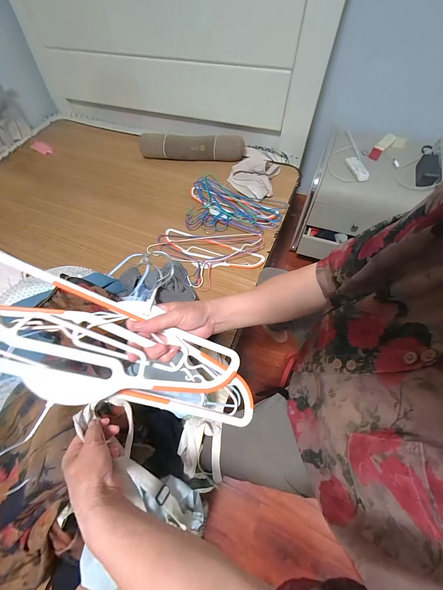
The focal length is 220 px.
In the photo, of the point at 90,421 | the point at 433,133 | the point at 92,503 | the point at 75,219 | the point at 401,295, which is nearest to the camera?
the point at 401,295

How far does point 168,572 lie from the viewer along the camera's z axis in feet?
0.681

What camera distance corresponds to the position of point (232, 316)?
1.168ft

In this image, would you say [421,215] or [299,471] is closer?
[421,215]

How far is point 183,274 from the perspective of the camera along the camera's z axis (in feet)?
2.457

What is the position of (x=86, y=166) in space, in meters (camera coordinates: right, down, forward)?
(-0.679, -0.651, 1.114)

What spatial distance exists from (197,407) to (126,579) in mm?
165

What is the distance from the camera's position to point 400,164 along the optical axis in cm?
90.8

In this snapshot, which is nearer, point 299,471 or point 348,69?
point 299,471

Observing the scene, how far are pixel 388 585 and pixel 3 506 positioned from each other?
1.965 feet

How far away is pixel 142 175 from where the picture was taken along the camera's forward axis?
1051mm

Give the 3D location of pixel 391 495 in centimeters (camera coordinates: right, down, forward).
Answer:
(14.6, 17.2, 18.9)

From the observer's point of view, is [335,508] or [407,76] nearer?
[335,508]

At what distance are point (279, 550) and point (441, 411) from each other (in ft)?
3.025

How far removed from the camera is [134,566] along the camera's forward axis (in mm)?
213

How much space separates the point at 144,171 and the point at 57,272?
650 mm

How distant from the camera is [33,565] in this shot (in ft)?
1.332

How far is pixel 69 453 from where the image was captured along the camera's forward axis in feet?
1.025

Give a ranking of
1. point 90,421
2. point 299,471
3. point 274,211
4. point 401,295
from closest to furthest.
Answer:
point 401,295 < point 90,421 < point 299,471 < point 274,211

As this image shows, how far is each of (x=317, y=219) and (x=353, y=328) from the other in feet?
2.806

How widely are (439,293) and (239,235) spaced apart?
660mm

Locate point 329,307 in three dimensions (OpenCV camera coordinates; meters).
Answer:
(0.166, 0.019, 0.339)

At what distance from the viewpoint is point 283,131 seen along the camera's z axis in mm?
1045
